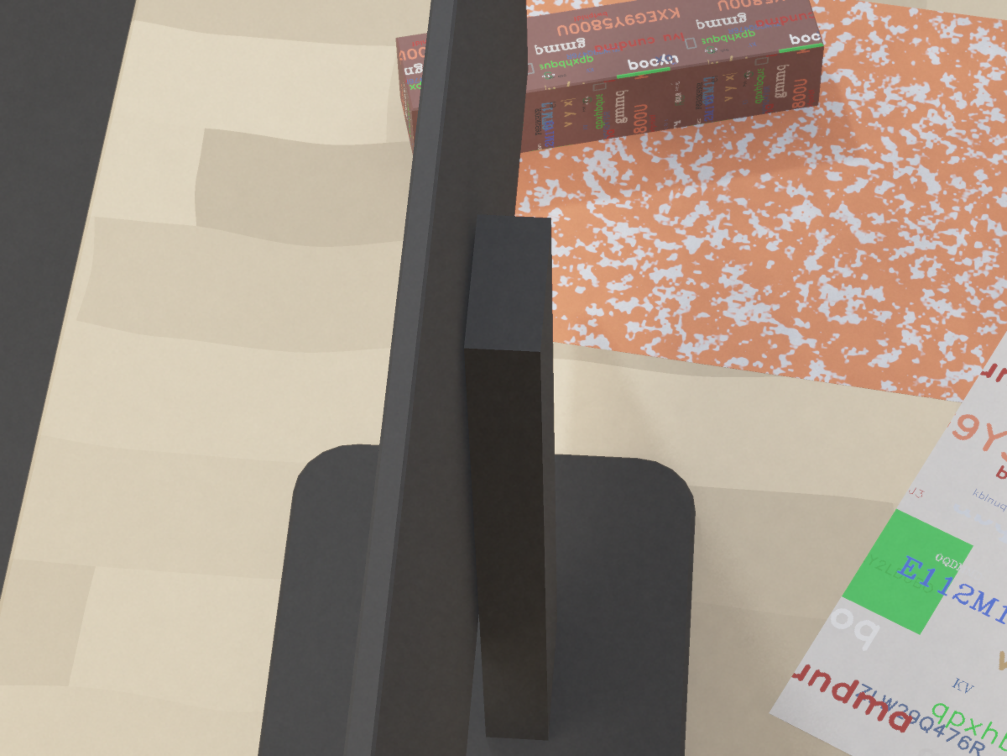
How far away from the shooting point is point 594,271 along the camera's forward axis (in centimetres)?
135.3

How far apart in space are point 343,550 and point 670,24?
29.5 cm

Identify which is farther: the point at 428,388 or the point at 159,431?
the point at 159,431

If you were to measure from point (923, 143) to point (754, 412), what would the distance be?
170 mm

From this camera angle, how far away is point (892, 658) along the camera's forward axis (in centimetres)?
123.8

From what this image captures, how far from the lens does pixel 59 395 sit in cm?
132.1

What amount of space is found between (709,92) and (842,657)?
28.5 centimetres

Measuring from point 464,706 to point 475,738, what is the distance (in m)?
0.115

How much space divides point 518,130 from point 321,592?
207mm

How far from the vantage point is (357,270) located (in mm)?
1356

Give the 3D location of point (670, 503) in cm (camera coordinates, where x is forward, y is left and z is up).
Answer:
(127.1, -7.0, -5.3)

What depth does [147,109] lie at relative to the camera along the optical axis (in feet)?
4.631

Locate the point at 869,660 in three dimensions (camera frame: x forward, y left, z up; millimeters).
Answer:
(1238, -149, -115)

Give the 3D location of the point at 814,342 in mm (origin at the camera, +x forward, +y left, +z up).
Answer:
(1328, -136, 16)

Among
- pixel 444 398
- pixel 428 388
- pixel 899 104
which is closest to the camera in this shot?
pixel 428 388

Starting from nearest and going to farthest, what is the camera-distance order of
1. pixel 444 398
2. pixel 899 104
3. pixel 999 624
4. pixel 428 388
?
pixel 428 388 < pixel 444 398 < pixel 999 624 < pixel 899 104

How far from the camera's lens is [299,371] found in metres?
1.326

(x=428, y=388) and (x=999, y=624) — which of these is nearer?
(x=428, y=388)

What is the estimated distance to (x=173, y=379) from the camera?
4.346 ft

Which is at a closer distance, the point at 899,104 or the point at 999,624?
the point at 999,624

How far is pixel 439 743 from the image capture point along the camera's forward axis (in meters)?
0.985

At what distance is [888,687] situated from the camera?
1230mm

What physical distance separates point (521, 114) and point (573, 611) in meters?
0.209
